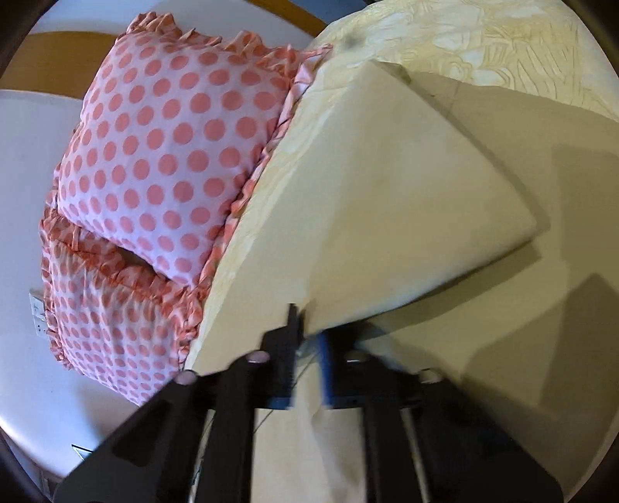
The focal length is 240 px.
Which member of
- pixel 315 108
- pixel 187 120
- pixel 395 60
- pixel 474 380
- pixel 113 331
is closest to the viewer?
pixel 474 380

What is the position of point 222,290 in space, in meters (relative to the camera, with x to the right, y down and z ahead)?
(-0.107, 0.047, 0.280)

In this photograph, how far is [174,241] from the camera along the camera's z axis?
30.9cm

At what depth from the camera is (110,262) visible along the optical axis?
1.218 ft

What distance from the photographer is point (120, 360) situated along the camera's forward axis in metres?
0.374

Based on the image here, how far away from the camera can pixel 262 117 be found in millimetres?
267

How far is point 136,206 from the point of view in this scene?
0.268 metres

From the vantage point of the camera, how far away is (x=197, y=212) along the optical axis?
0.981 ft

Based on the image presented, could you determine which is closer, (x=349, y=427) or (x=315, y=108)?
(x=349, y=427)

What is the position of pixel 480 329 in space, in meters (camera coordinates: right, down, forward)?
(0.057, 0.025, 0.061)

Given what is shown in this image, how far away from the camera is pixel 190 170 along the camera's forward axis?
267 mm

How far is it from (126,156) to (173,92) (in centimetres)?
10.9

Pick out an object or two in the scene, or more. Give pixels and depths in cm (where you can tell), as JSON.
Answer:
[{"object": "pale yellow bed cover", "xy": [522, 50]}, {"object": "dotted pillow", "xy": [163, 155], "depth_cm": 24.8}, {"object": "pants", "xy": [406, 201]}]

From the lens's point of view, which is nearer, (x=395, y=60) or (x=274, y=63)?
(x=395, y=60)

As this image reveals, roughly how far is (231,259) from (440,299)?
0.252 m

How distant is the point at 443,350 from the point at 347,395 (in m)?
0.037

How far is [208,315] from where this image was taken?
31.2cm

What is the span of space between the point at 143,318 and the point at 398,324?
472 mm
